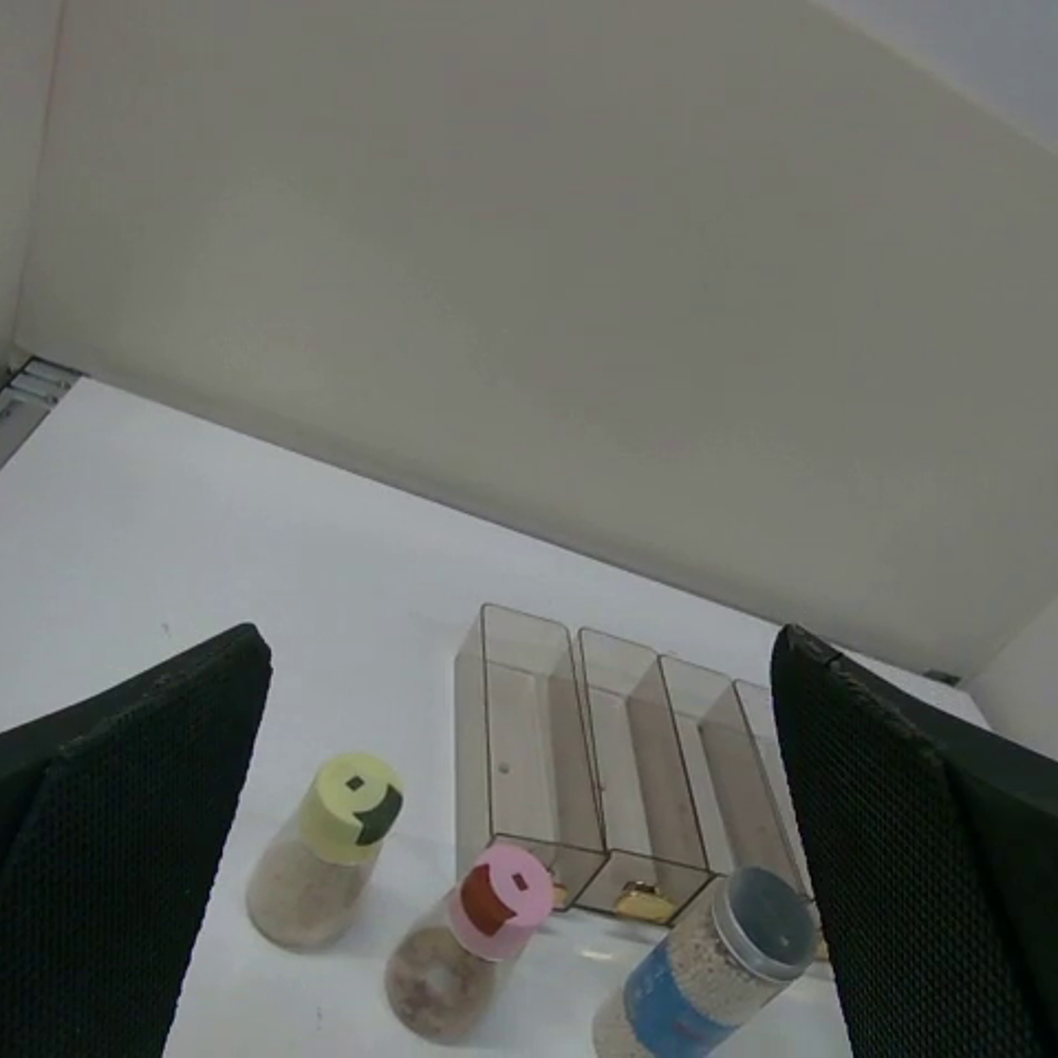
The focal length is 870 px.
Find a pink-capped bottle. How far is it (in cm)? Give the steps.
Pixel: (448, 968)
Edges: (428, 914), (509, 967)
Size in pixels = sqrt((509 - 428)^2 + (967 - 914)^2) = 97 px
True size: about 5.2 cm
Depth = focal length * true size / size in pixels = 870 * 5.2 / 97 = 46.6 cm
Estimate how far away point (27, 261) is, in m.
0.74
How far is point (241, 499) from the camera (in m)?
0.75
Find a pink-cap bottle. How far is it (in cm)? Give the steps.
Pixel: (501, 902)
Edges: (467, 946), (534, 859)
Size in pixels = sqrt((534 - 467)^2 + (946 - 859)^2) = 110 px
True size: about 5.5 cm
Depth = focal length * true size / size in pixels = 870 * 5.5 / 110 = 43.5 cm
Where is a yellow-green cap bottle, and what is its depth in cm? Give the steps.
Pixel: (351, 805)
Edges: (324, 859), (375, 756)
Size in pixels = sqrt((375 - 324)^2 + (859 - 756)^2) = 115 px
True size: about 5.7 cm
Depth = focal length * true size / size in pixels = 870 * 5.7 / 115 = 43.1 cm
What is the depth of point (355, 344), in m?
0.82
